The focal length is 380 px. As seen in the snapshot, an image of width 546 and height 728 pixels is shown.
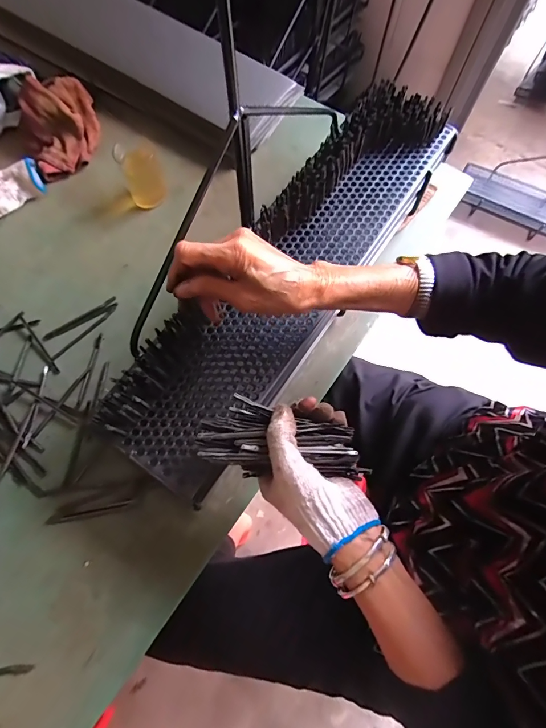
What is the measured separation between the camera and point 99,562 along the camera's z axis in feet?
1.375

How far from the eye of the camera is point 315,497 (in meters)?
0.300

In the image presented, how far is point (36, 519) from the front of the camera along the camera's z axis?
43.4 centimetres

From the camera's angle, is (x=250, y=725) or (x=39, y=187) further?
(x=250, y=725)

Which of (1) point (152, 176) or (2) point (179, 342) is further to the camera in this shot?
(1) point (152, 176)

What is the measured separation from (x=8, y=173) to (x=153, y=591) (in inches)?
25.22

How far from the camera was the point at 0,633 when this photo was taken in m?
0.398

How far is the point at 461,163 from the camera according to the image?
1564mm

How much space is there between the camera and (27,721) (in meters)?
0.371

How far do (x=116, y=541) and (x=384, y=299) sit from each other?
1.293 ft

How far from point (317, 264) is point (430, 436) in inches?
10.76

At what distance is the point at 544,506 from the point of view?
0.260 meters

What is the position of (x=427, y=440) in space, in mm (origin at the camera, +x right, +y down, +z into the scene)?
(196, 97, 477)

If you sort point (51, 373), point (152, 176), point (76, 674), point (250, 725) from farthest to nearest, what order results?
point (250, 725)
point (152, 176)
point (51, 373)
point (76, 674)

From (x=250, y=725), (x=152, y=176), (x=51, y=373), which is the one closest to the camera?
(x=51, y=373)

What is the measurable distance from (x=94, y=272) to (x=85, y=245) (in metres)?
0.049

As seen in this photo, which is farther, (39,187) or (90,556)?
(39,187)

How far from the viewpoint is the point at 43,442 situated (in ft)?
1.528

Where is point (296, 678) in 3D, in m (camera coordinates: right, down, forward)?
(0.029, 0.386, 0.459)

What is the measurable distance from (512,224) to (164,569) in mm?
1507

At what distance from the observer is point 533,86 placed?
1.686m

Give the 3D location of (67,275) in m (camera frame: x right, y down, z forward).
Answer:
(-0.296, -0.127, 0.541)

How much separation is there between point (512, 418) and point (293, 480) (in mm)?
287
